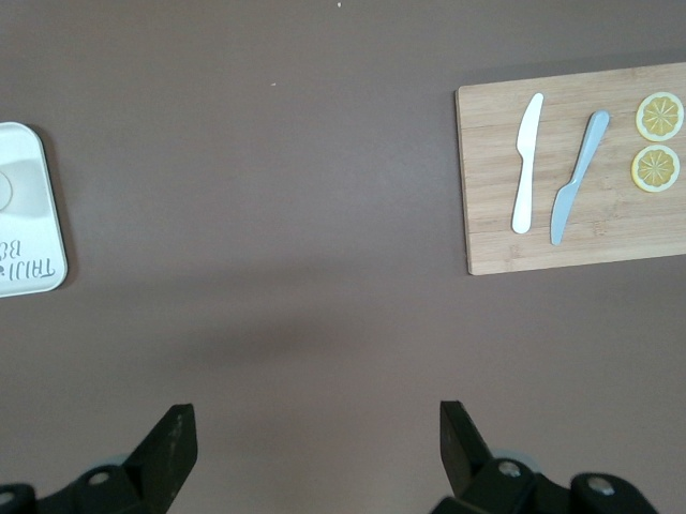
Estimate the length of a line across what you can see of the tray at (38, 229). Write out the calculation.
Physical size ≈ 21.1 cm
Opposite edges: (34, 132), (34, 292)
Size in the image = 292 - 132 = 160 px
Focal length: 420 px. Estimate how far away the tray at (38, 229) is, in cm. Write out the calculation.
Depth = focal length * physical size / size in the image = 420 * 21.1 / 160 = 55.4 cm
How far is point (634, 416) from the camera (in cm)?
57.0
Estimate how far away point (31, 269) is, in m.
0.551
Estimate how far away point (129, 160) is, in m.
0.538
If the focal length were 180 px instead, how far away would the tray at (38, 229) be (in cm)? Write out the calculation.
Depth = focal length * physical size / size in the image = 180 * 21.1 / 160 = 23.7 cm
